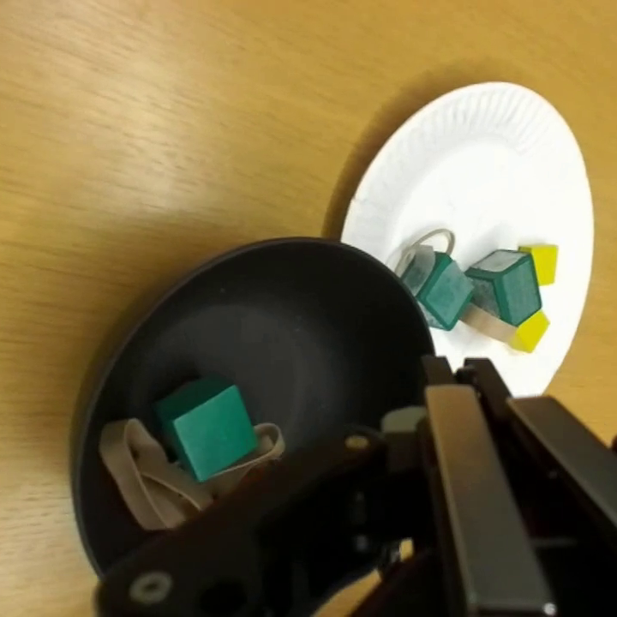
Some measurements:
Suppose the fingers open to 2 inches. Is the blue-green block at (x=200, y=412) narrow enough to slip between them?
Yes.
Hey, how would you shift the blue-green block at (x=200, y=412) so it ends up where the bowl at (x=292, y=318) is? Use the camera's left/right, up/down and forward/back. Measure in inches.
right: 1.3; up: 1.5; forward: 2.2
